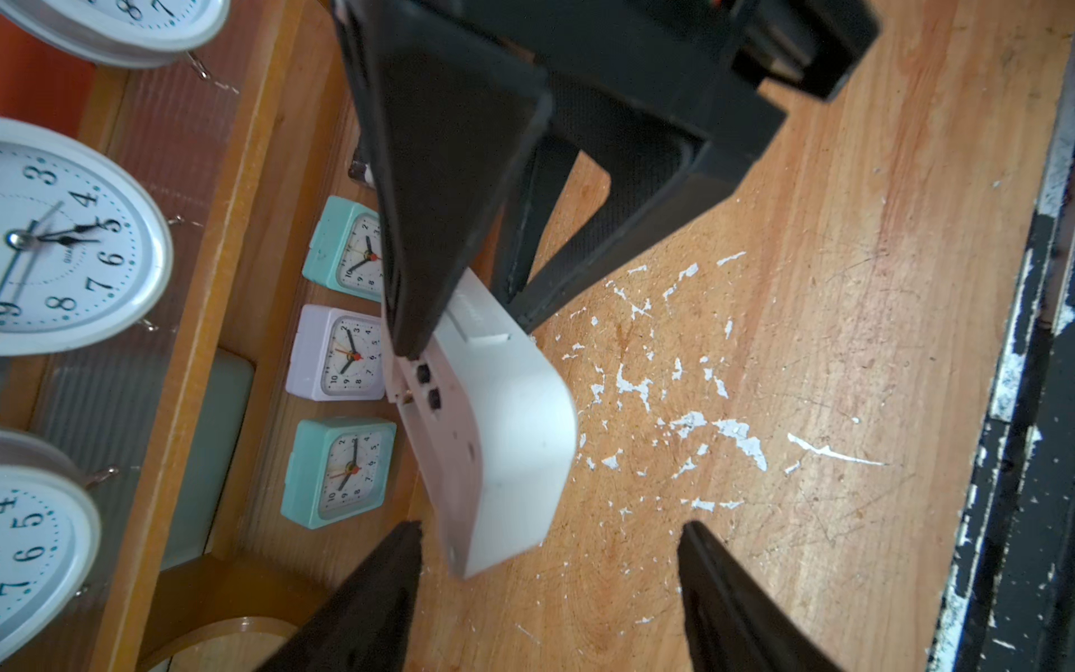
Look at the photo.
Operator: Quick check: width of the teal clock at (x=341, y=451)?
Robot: Approximately 6.6 cm.
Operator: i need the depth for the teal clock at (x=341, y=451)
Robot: Approximately 25.1 cm.
